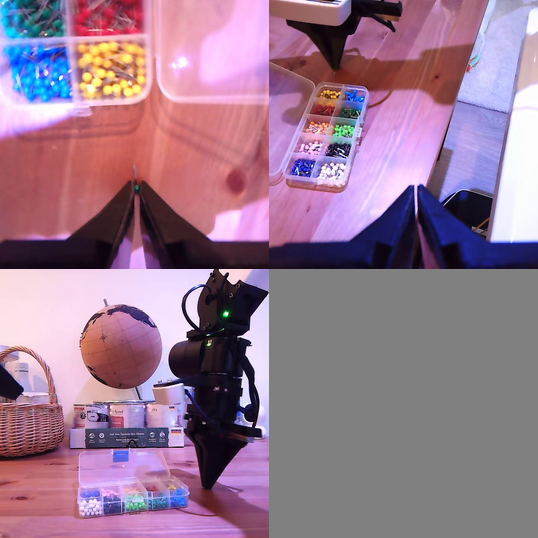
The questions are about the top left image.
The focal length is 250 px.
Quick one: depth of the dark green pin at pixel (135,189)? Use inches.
5.0 in

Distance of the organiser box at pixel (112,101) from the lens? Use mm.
109 mm

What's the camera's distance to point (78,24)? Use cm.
10.8 cm

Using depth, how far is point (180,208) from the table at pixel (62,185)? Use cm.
6.3 cm

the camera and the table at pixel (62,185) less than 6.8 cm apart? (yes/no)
No

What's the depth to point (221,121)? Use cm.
12.7 cm

